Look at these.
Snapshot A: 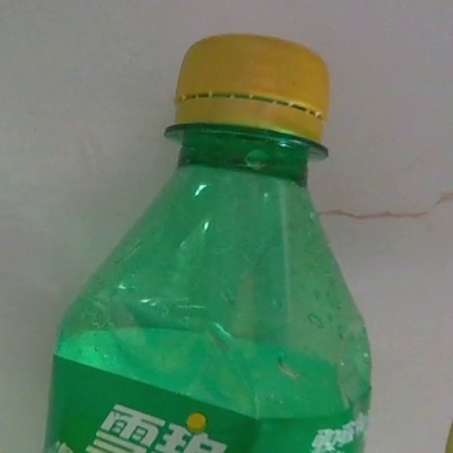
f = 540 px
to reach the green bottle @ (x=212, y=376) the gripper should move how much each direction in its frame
To bring the fingertips to the green bottle @ (x=212, y=376), the gripper must move 0.2 centimeters to the left, 1.7 centimeters up and 0.4 centimeters back.
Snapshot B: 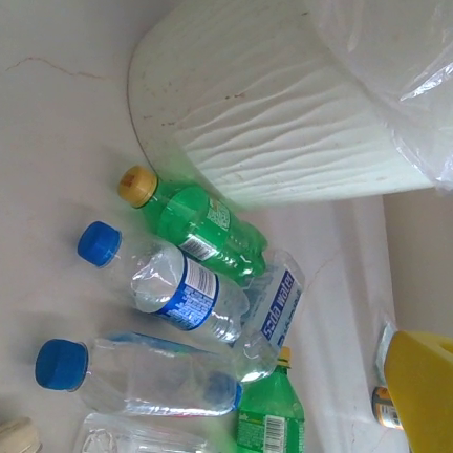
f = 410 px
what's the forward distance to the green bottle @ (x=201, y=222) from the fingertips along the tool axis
The forward distance from the fingertips along the approach axis to the green bottle @ (x=201, y=222) is 22.8 centimeters.
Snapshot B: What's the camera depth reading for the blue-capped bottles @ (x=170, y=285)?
The range from the camera to the blue-capped bottles @ (x=170, y=285) is 30.9 centimeters.
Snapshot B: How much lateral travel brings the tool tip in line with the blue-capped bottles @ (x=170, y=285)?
The side offset from the fingertips to the blue-capped bottles @ (x=170, y=285) works out to 0.3 centimeters to the left.
